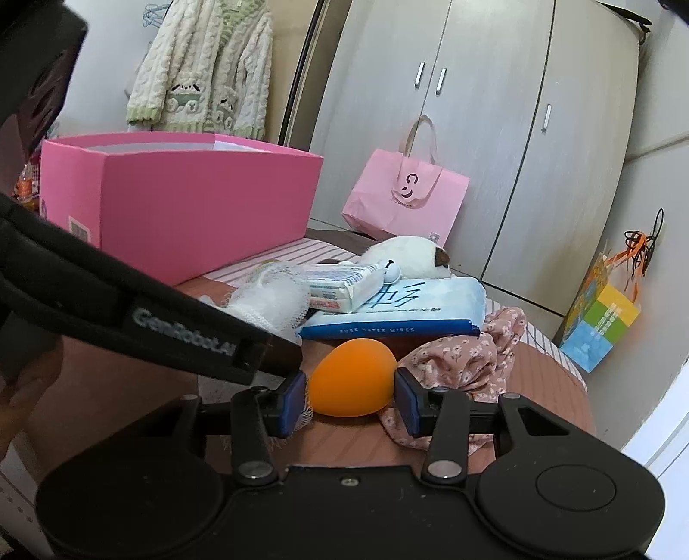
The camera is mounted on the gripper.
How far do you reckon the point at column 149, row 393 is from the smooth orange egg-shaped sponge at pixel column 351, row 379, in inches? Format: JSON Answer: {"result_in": 4.2}
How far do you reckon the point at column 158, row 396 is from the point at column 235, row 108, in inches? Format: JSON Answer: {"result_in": 47.9}
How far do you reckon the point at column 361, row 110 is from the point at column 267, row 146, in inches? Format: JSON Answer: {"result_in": 27.7}
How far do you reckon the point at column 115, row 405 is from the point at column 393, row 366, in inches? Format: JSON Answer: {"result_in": 5.7}
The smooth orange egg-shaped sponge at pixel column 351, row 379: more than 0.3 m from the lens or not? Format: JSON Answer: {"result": false}
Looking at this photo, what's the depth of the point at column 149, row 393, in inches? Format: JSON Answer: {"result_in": 5.6}
